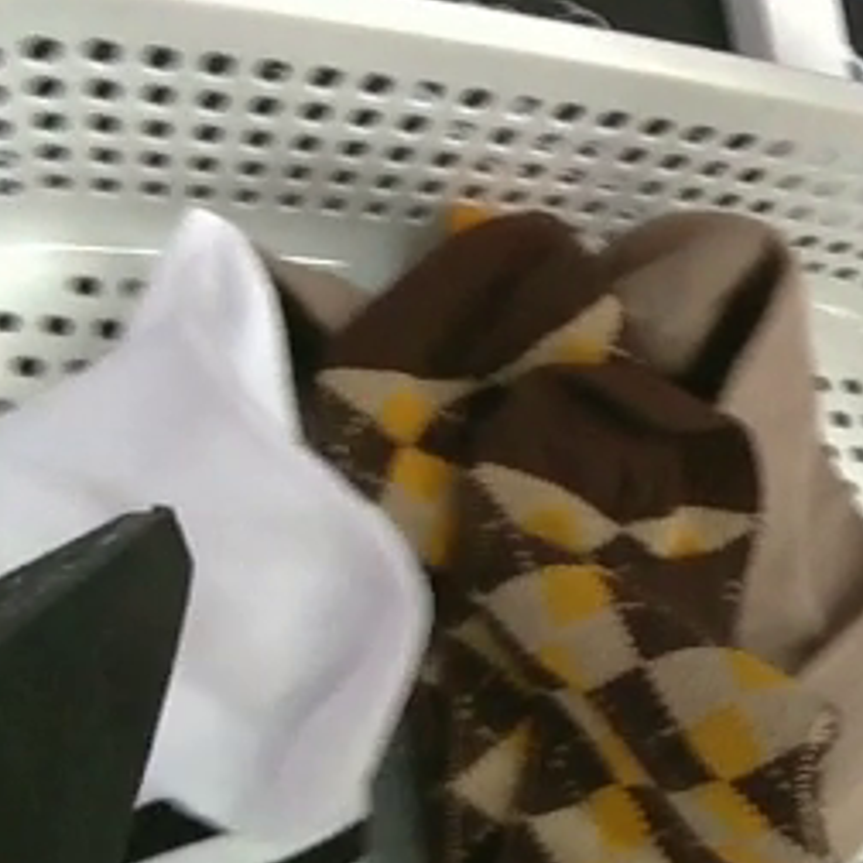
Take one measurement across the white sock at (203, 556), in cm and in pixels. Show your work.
Physical size ≈ 10.0 cm
Endpoints: (56, 387), (379, 759)
Apparent size = √((379 − 56)² + (759 − 387)²) = 493 px
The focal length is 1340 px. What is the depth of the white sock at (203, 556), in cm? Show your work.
Distance = focal length × physical size / apparent size = 1340 × 10.0 / 493 = 27.2 cm
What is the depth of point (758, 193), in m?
0.35
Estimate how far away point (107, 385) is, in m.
0.27
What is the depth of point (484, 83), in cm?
29.9
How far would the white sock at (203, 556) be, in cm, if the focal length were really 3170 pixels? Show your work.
Distance = focal length × physical size / apparent size = 3170 × 10.0 / 493 = 64.3 cm
